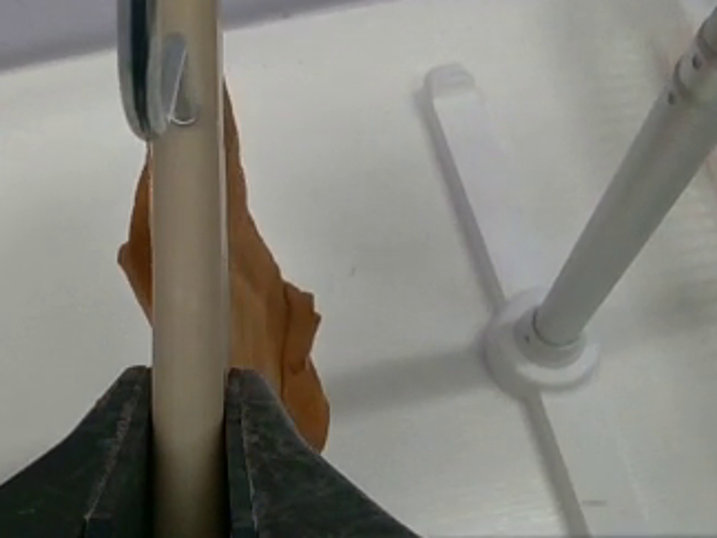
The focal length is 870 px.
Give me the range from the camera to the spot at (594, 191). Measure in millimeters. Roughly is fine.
Approximately 555 mm.
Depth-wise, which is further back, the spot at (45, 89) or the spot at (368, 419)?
The spot at (45, 89).
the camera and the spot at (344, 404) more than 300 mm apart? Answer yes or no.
Yes.
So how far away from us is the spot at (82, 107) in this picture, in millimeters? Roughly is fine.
Approximately 554 mm.
